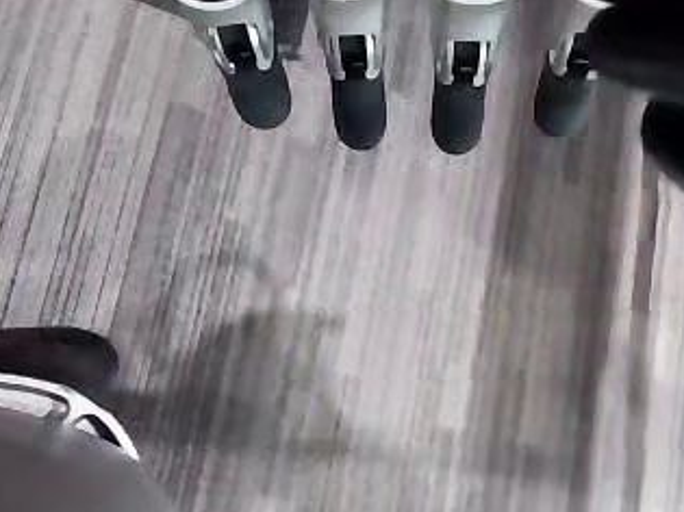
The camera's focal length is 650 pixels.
Need depth of the surface at <135, 131> from the camera.
A. 66.4 inches B. 40.4 inches C. 24.6 inches D. 109.1 inches
C
Need depth of the surface at <363, 393> from the camera.
A. 114.5 inches B. 25.6 inches C. 54.1 inches D. 242.1 inches
B
Need depth of the surface at <222, 5> from the camera.
A. 10.8 inches B. 5.2 inches
B
Need depth of the surface at <357, 291> from the camera.
A. 45.2 inches B. 15.0 inches C. 26.0 inches
C
Need depth of the surface at <79, 168> from the camera.
A. 44.6 inches B. 24.0 inches
B
